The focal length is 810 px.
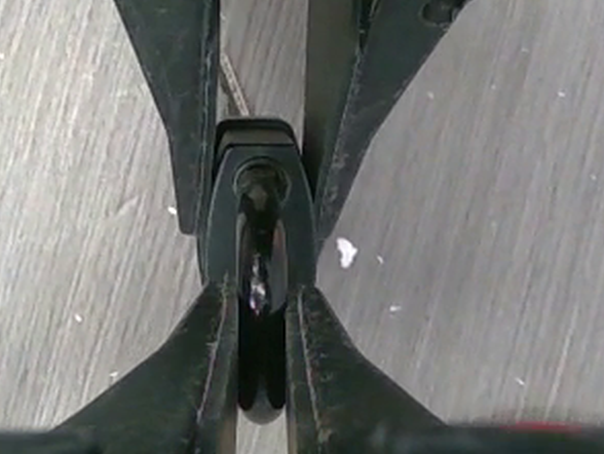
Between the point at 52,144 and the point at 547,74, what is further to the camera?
the point at 547,74

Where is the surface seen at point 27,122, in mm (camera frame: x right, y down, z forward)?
(-93, -36, 270)

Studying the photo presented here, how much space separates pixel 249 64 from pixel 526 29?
10.1cm

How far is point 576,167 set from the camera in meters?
0.298

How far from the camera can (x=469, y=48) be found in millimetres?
289

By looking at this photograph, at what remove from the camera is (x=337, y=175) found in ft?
0.591

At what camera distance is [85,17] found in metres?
0.270

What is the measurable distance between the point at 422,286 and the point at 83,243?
0.121 meters

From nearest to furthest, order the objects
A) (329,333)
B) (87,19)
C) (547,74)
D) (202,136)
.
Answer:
(329,333) < (202,136) < (87,19) < (547,74)

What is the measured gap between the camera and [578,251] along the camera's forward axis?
301 mm

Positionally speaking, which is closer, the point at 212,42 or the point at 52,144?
the point at 212,42

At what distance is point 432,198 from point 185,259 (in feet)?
0.297

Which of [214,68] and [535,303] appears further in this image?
[535,303]

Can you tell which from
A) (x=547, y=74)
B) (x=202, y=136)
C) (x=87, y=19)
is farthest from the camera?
(x=547, y=74)

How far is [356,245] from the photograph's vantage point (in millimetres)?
290

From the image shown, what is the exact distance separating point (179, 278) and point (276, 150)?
0.413 feet

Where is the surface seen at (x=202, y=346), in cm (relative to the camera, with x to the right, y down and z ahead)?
(-1.4, 1.6, 10.9)

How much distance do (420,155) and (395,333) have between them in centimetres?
6.5

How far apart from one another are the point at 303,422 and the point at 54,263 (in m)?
0.208

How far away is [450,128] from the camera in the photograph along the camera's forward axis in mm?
291

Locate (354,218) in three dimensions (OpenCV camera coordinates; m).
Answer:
(0.018, -0.003, 0.289)

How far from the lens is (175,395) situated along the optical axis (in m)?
0.091

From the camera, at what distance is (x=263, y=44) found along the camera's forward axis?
279 mm
